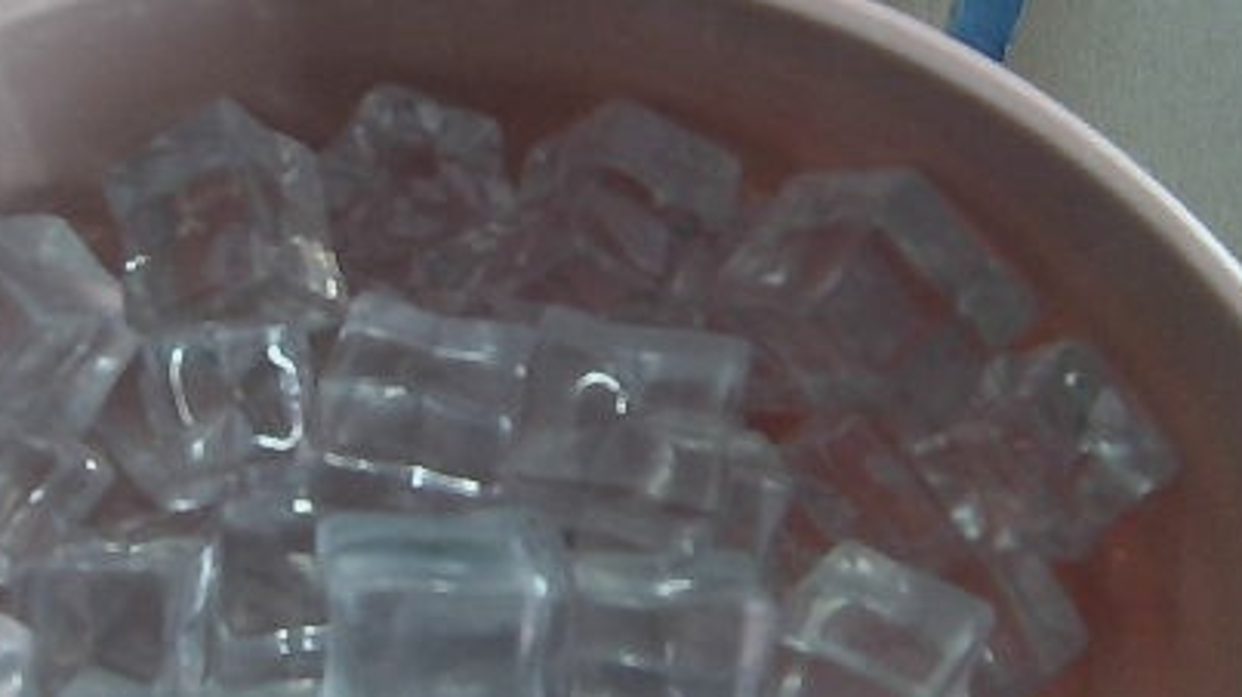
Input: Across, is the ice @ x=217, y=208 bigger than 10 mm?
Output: Yes
